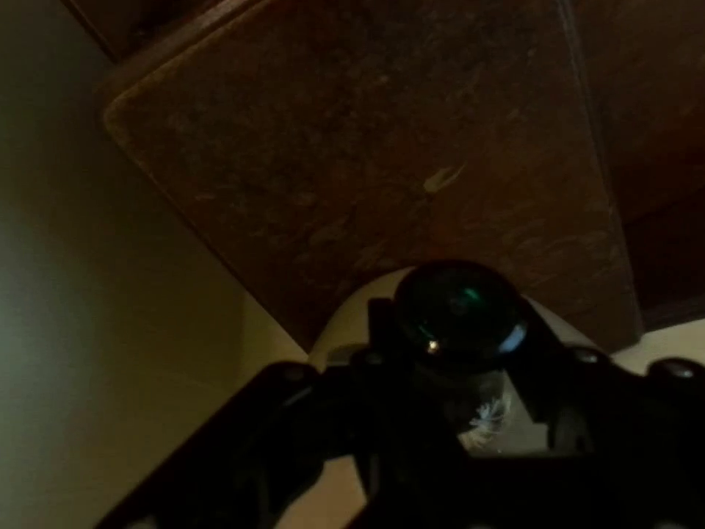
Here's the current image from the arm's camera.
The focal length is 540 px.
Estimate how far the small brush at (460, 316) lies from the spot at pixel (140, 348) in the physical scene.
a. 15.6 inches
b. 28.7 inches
a.
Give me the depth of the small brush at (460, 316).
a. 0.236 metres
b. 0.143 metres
b.
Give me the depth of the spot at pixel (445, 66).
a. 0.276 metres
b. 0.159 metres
a.
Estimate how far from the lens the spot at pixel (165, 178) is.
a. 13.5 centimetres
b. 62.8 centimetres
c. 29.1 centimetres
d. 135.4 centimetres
c.
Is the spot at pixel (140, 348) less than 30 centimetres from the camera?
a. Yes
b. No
b.
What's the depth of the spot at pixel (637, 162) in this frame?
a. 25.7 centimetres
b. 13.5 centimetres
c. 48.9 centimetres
c.
